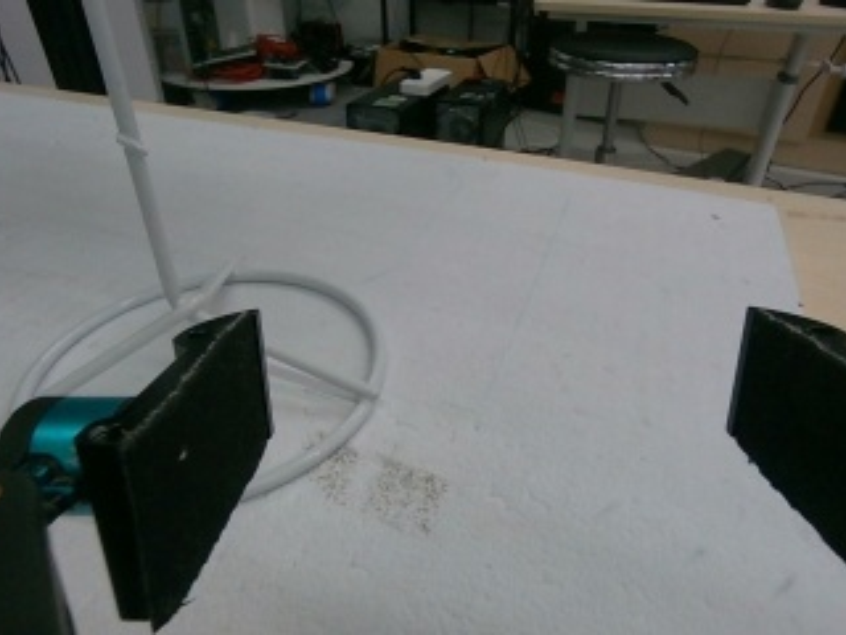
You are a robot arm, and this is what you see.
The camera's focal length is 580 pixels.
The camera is 0.15 metres above the tabletop.
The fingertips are 0.07 metres off the tabletop.
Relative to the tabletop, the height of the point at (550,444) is 0.00 metres.
